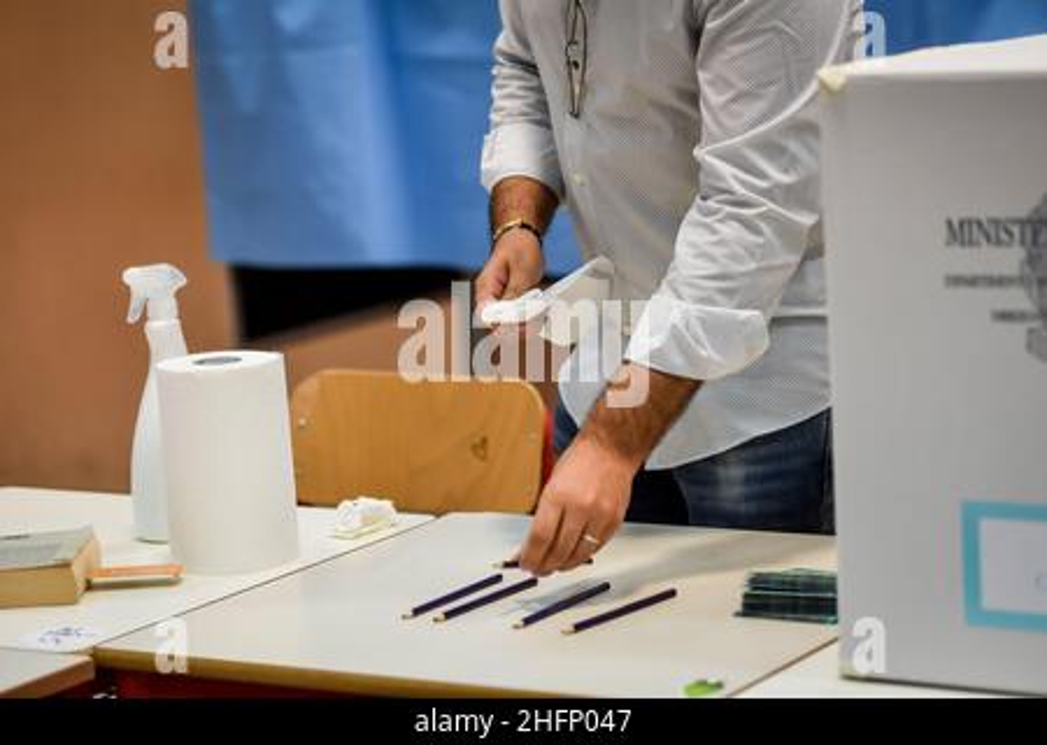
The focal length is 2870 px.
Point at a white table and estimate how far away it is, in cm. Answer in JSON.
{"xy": [487, 648], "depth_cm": 266.2}
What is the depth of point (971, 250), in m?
2.43
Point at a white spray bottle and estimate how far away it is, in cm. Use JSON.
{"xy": [147, 424], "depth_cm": 312.3}
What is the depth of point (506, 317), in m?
2.92
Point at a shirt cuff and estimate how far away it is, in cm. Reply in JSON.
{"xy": [696, 338], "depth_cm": 282.2}
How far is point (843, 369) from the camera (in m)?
2.49
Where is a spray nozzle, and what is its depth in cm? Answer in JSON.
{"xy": [154, 292], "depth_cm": 311.8}
